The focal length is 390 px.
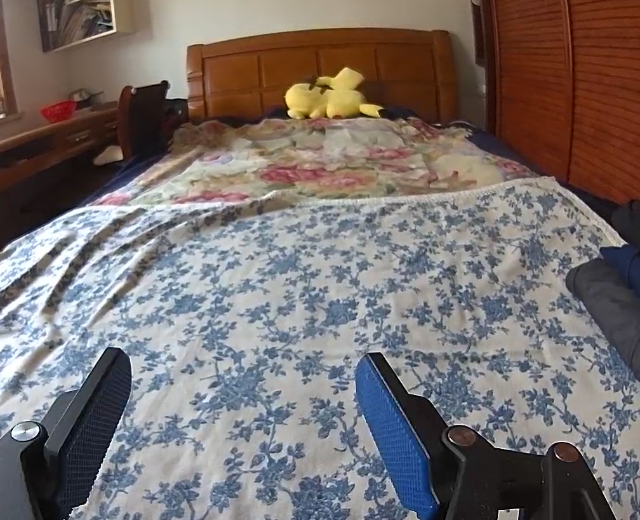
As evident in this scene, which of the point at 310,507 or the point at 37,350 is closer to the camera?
the point at 310,507

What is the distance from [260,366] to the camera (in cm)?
43.3

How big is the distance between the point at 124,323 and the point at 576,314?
65.0 centimetres

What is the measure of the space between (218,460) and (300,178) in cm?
95.0

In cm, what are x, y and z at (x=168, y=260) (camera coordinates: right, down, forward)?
(-27.8, 0.2, 68.5)

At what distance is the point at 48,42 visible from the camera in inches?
63.59

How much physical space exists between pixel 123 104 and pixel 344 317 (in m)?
1.284

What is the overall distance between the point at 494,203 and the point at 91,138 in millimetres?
1855

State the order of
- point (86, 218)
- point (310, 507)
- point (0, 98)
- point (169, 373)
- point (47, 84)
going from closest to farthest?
1. point (310, 507)
2. point (169, 373)
3. point (86, 218)
4. point (0, 98)
5. point (47, 84)

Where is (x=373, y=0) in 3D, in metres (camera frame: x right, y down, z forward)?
(0.350, -1.362, 1.752)

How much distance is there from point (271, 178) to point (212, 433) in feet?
3.074

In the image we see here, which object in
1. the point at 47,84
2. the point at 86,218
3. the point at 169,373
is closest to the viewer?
the point at 169,373

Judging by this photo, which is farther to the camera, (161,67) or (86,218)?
(161,67)

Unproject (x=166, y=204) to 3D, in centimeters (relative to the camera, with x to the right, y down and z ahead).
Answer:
(-40.2, -14.7, 96.8)

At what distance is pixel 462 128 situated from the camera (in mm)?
1662

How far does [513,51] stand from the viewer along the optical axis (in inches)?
51.03

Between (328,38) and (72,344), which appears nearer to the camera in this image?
(72,344)

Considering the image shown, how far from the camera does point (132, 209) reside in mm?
935

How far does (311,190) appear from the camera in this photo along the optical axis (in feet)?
3.360

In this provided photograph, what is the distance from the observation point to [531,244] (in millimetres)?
644

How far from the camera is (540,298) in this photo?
1.723 feet

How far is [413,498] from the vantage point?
0.253 feet

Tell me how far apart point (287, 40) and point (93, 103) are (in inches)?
50.05
